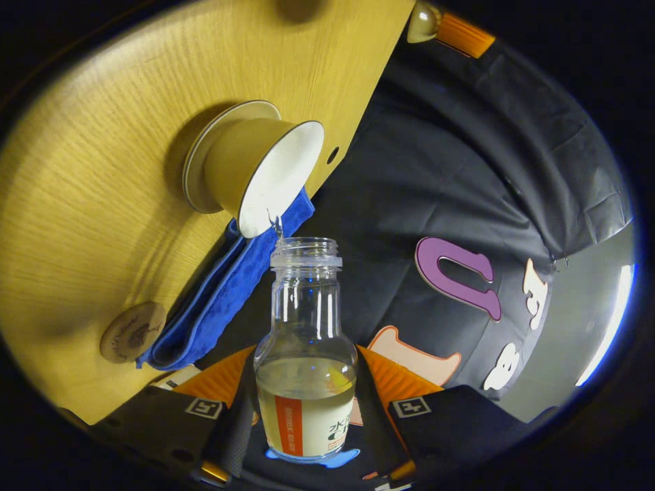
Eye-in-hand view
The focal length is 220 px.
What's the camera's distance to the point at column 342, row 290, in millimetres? 512 millimetres.
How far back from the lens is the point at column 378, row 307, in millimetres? 497 millimetres.
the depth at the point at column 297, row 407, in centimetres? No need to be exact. 8 centimetres.
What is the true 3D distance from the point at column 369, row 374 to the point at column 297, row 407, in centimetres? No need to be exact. 4 centimetres.
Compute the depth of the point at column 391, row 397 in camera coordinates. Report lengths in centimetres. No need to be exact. 7 centimetres.
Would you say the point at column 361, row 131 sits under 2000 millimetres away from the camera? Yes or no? Yes.
